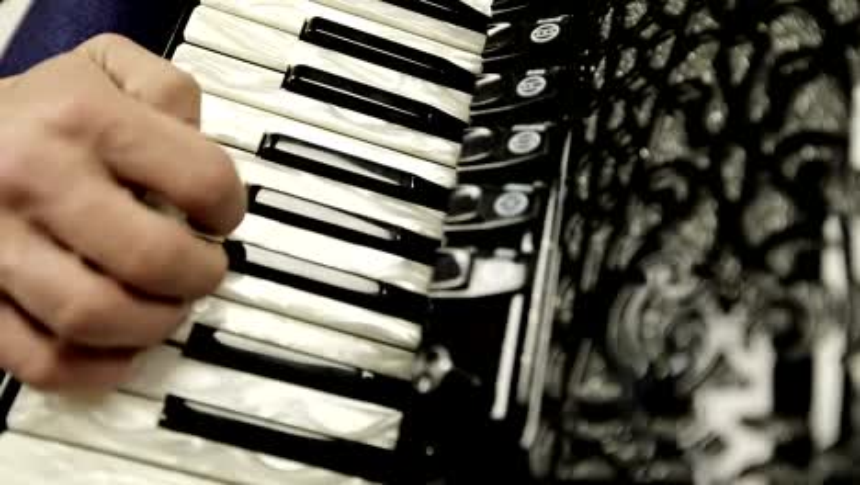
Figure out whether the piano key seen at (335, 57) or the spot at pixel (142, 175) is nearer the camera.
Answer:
The spot at pixel (142, 175)
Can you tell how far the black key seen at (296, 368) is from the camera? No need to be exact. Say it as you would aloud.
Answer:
Fifty-five centimetres
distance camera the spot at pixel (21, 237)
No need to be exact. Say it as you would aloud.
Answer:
Forty-nine centimetres
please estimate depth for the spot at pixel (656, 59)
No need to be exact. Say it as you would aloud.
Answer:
Fifty-four centimetres
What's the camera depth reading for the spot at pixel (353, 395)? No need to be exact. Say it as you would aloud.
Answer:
Fifty-five centimetres
